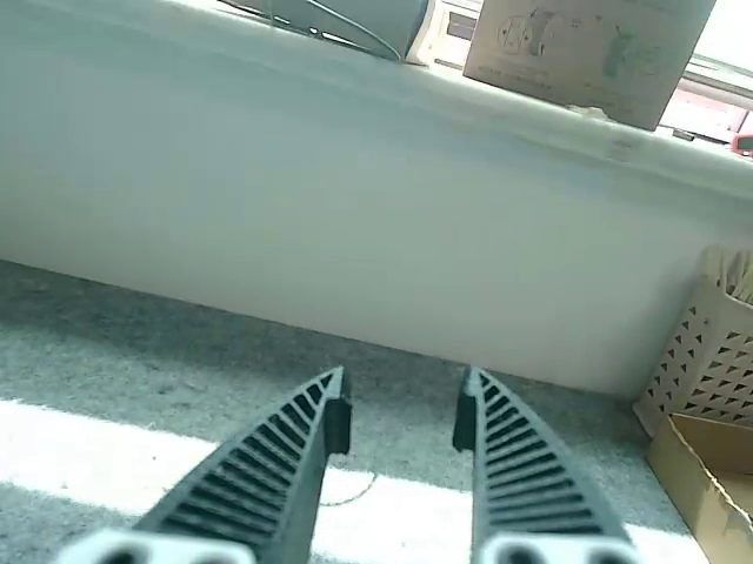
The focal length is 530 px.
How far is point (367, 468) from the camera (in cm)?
38.2
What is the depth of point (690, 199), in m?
0.479
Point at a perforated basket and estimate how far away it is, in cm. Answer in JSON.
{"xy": [701, 378], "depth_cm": 48.1}
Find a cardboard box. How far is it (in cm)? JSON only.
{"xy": [718, 504], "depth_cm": 38.7}
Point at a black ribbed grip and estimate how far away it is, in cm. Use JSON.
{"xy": [252, 494], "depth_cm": 8.7}
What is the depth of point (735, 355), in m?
0.464
